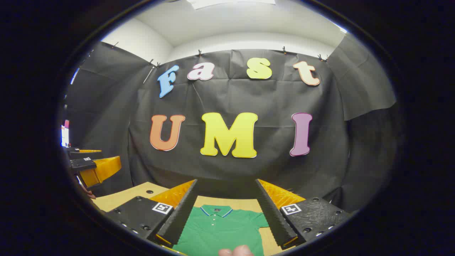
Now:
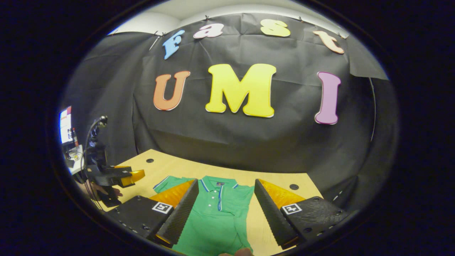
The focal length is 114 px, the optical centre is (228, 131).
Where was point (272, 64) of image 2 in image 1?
[255, 111]
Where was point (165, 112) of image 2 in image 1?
[162, 152]
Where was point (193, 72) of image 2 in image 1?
[187, 117]
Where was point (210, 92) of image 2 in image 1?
[204, 139]
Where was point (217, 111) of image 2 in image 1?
[210, 154]
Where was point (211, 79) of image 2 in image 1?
[204, 126]
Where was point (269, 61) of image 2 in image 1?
[252, 109]
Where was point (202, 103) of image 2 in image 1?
[197, 147]
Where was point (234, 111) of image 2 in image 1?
[224, 154]
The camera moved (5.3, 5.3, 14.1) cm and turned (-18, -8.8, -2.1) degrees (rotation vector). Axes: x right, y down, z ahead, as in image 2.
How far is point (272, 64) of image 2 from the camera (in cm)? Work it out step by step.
In image 1: (255, 111)
Lens distortion: too large to triangulate
Depth by eye ~ 46.4 cm
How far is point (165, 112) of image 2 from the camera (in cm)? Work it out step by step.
In image 1: (162, 152)
Lens distortion: too large to triangulate
Depth by eye ~ 65.4 cm
